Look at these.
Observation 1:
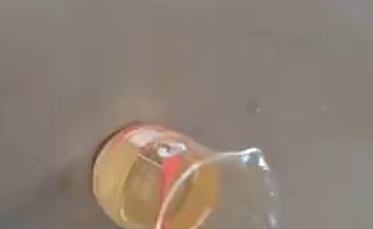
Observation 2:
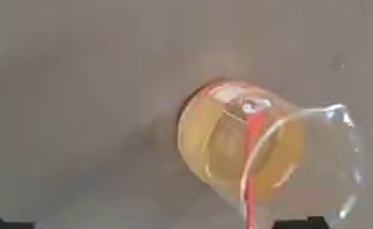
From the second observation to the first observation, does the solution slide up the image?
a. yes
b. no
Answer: b. no
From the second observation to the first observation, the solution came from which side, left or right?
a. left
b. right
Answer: b. right
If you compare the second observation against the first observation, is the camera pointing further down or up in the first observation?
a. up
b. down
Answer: a. up
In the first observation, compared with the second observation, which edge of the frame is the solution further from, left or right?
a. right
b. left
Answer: a. right
